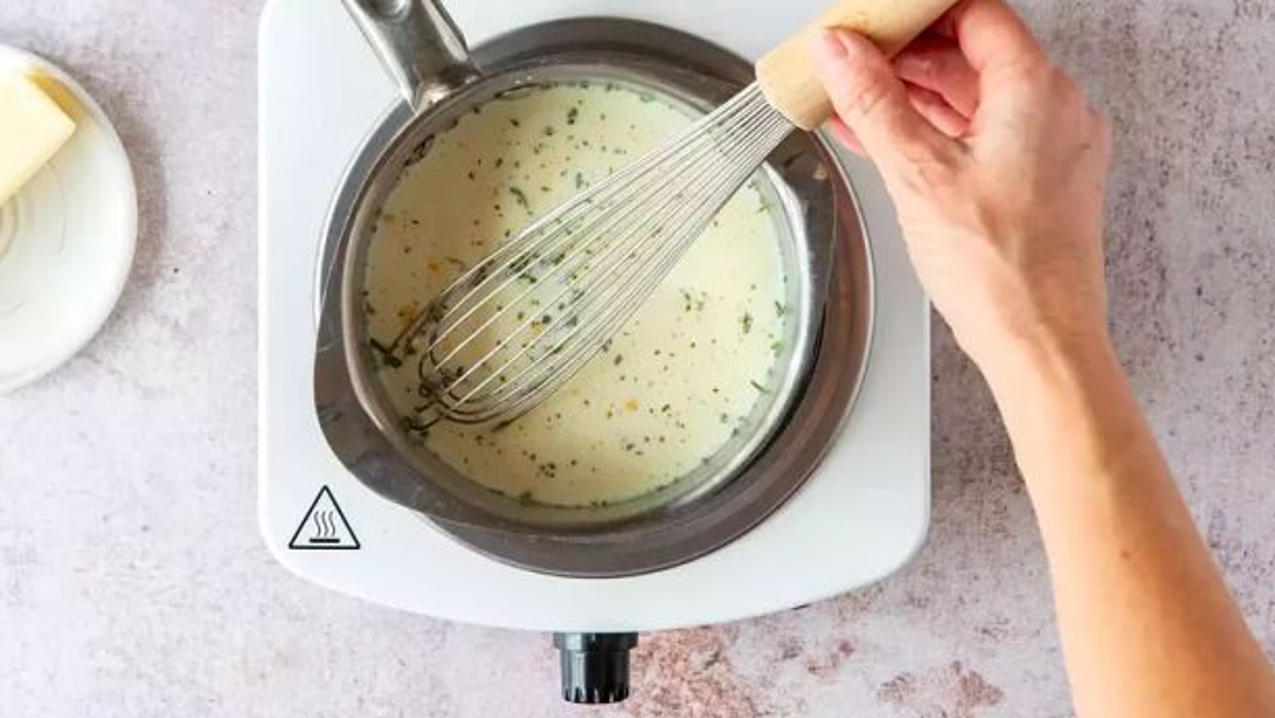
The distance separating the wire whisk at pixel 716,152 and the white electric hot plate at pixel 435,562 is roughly 0.19 m.
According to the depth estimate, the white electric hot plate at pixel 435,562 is 0.81 m from the camera.
